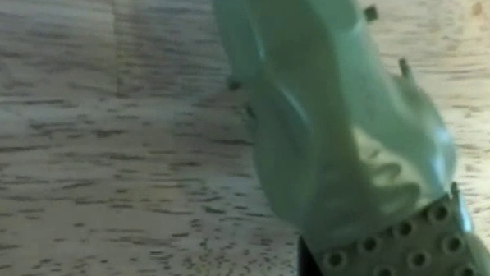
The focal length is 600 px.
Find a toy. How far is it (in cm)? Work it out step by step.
Position in the image: (353, 144)
Endpoints: (271, 205), (442, 120)
Span in pixels = √((442 - 271)² + (205 - 120)²) = 191 px
True span ≈ 4.1 cm
Distance from the camera = focal length · true span / span in pixels = 600 · 4.1 / 191 = 12.9 cm
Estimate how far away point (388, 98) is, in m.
0.123
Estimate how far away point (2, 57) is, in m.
0.148
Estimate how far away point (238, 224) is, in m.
0.182
